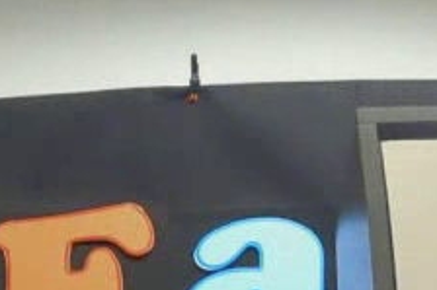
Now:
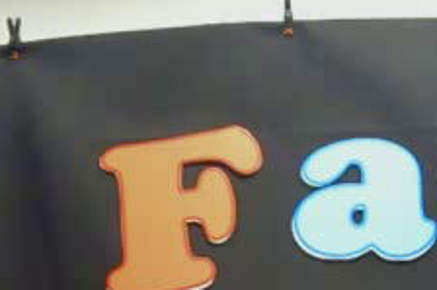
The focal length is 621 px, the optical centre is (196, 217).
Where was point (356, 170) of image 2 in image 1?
[253, 253]
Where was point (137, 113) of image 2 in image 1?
[32, 186]
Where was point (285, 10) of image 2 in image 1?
[192, 74]
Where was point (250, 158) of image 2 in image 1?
[142, 238]
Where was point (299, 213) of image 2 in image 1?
out of view
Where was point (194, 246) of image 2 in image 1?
out of view
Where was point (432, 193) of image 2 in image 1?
[331, 280]
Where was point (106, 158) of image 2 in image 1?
out of view
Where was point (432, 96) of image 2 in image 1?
[345, 163]
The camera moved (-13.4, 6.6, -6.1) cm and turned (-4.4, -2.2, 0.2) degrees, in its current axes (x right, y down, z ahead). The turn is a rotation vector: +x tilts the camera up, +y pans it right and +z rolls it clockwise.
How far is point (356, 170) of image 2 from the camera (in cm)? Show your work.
In image 1: (253, 253)
Lens distortion: too large to triangulate
Estimated depth ≈ 95.6 cm
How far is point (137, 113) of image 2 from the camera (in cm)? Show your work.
In image 1: (32, 186)
Lens distortion: too large to triangulate
Estimated depth ≈ 107.0 cm
